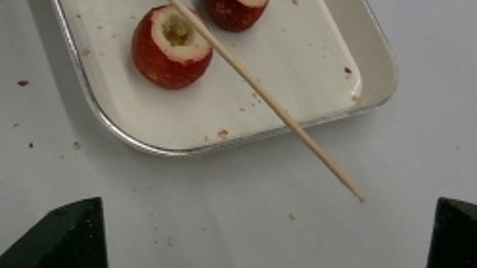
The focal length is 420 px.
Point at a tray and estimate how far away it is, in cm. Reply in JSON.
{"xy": [315, 52], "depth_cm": 20.8}
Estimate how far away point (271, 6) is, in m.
0.206
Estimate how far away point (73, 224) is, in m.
0.081
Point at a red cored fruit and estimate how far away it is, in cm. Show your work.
Position in the image: (171, 52)
Edges: (140, 22), (196, 78)
Span in pixels = sqrt((196 - 140)^2 + (78 - 22)^2) = 79 px
Physical span: about 2.8 cm
Distance from the camera = focal length * physical span / span in pixels = 420 * 2.8 / 79 = 14.9 cm
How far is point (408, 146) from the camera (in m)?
0.217
